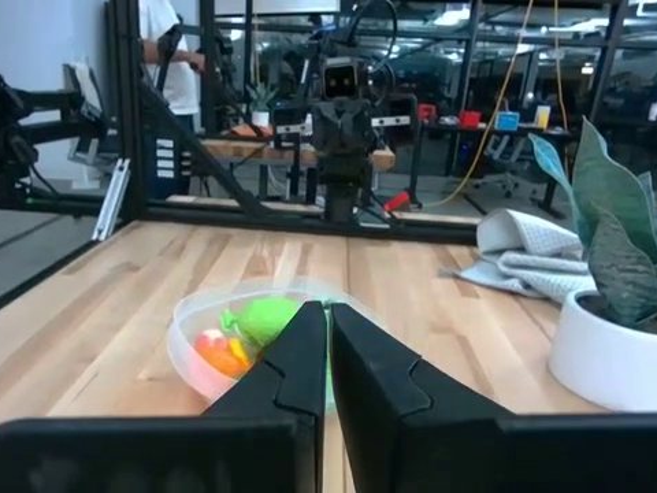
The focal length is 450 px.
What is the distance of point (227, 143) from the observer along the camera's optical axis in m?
1.827

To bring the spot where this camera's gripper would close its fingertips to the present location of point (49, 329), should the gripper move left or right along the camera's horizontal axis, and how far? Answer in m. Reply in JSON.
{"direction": "left", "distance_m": 0.278}

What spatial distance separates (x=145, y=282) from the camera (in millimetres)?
536

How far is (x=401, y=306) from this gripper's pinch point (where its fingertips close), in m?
0.443

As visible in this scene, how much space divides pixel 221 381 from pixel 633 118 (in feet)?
15.271

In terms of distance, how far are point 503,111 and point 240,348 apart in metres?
4.191

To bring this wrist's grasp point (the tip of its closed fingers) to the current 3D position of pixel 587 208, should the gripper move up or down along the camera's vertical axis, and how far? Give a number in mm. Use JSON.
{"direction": "up", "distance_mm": 49}

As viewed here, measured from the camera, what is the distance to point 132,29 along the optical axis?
651 mm

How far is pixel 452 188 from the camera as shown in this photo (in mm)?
4281

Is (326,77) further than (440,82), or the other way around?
(440,82)

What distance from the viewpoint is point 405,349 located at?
8.1 centimetres

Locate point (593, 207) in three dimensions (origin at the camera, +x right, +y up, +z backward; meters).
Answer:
(0.215, 0.032, -0.376)

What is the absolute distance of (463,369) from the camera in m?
0.426

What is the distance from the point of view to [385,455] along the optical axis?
0.066 m

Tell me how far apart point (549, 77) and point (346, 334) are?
4.645m

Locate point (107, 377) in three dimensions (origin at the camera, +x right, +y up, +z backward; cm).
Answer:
(-18.7, -11.1, -36.2)

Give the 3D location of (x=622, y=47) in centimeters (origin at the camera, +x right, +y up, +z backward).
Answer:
(249.9, 170.0, -394.8)

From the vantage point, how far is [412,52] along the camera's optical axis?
401.8cm

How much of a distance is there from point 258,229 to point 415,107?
33.5cm

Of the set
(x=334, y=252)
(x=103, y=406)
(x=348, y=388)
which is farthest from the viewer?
(x=334, y=252)

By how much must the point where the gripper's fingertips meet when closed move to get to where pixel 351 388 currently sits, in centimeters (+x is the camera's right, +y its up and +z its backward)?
(0.2, -0.8, 2.6)

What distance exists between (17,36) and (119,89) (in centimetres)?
334.5

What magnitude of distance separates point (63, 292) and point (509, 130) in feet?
13.137

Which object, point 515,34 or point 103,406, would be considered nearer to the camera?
point 103,406

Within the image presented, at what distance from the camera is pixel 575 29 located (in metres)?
3.945

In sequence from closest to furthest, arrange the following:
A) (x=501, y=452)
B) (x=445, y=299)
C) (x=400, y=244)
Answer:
1. (x=501, y=452)
2. (x=445, y=299)
3. (x=400, y=244)

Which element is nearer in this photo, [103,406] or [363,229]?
[103,406]
